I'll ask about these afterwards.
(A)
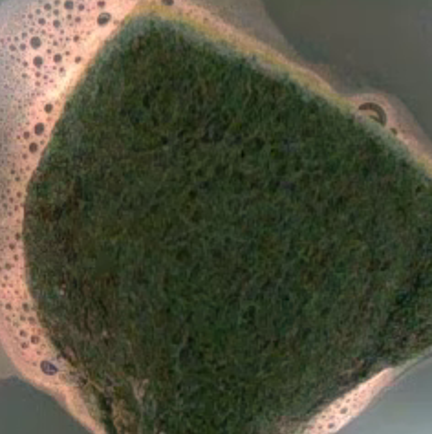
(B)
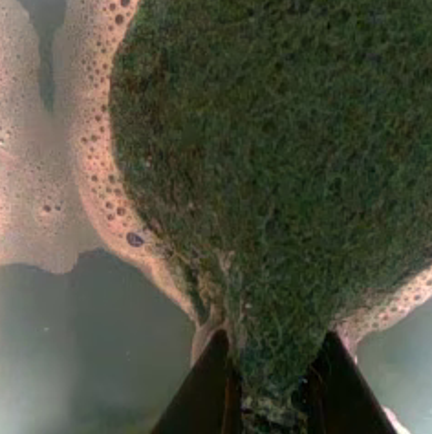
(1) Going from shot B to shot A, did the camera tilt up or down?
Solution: up
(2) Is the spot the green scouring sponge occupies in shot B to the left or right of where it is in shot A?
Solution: right
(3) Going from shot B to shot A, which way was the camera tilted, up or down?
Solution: up
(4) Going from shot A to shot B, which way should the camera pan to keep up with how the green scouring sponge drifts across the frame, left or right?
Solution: right
